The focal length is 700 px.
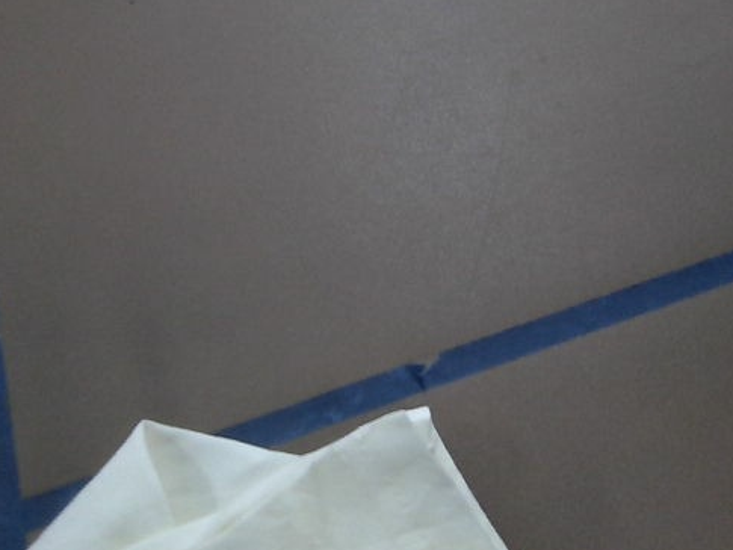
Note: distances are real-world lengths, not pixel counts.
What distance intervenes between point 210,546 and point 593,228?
15.4cm

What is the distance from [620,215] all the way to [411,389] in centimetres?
9.3

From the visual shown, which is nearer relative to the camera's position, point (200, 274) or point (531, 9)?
point (200, 274)

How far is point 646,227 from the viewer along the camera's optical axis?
0.234 meters

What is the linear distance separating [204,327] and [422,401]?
7.5cm

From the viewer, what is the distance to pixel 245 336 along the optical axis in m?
0.228

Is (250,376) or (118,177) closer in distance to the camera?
(250,376)

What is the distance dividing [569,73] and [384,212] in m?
0.091

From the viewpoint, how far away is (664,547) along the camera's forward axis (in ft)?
0.641

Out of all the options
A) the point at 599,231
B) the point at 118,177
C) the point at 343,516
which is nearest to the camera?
the point at 343,516

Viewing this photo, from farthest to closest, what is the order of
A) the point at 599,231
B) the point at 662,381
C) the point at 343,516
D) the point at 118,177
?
the point at 118,177, the point at 599,231, the point at 662,381, the point at 343,516

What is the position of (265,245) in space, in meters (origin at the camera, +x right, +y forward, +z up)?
(-0.035, 0.240, 0.010)

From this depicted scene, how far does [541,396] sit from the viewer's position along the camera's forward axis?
21.4 centimetres

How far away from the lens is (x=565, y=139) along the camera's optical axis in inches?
9.81

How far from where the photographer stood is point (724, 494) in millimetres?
200

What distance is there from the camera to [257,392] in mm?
220

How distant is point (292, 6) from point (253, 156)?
0.072m

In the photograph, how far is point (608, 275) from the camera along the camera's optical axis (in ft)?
0.747

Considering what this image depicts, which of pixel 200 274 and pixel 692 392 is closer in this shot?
pixel 692 392

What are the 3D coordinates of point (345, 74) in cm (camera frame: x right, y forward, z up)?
(-0.8, 26.7, 7.7)

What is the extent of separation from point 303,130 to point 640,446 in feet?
0.513

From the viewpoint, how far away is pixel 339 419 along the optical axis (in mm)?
215

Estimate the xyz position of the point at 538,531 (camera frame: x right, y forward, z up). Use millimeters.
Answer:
(49, 199, -73)
